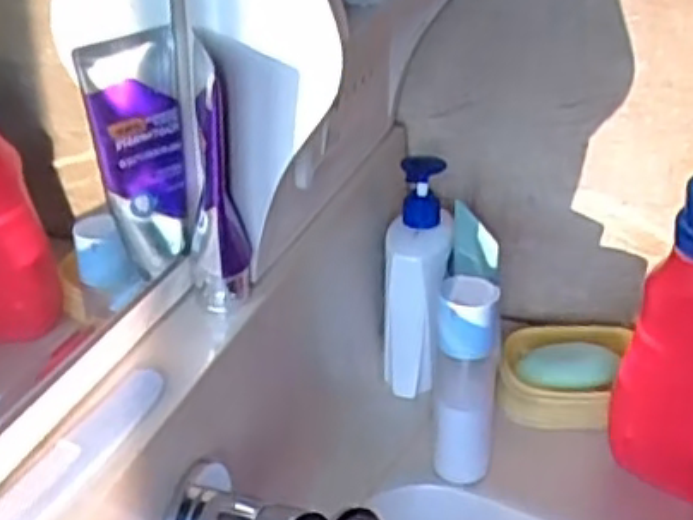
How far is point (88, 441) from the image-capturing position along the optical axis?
480mm

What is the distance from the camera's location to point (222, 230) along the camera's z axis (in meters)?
0.547

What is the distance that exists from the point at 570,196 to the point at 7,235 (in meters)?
0.459

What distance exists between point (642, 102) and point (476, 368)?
241 millimetres

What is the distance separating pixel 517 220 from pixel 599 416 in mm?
171

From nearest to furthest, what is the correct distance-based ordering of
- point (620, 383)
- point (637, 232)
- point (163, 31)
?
point (163, 31) < point (620, 383) < point (637, 232)

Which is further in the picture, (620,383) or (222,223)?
(620,383)

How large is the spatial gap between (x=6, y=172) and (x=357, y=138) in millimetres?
291

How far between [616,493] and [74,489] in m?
0.435

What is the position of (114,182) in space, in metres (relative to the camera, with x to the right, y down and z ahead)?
(-0.129, -0.043, 0.555)

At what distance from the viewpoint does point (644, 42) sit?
0.713m

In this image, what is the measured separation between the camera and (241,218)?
0.568 m

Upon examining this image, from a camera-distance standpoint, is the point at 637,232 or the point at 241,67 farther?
the point at 637,232

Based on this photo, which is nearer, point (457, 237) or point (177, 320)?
point (177, 320)

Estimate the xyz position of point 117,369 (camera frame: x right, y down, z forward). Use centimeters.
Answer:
(-11.9, 5.7, 52.4)

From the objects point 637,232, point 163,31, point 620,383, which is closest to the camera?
point 163,31

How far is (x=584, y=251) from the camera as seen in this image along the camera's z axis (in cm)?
82.3

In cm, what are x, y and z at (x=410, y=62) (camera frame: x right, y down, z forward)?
(5.0, -15.4, 76.9)

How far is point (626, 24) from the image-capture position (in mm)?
716

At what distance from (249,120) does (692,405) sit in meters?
0.358

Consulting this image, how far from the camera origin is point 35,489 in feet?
1.506

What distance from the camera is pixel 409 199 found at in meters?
0.770

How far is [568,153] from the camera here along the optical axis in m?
0.788
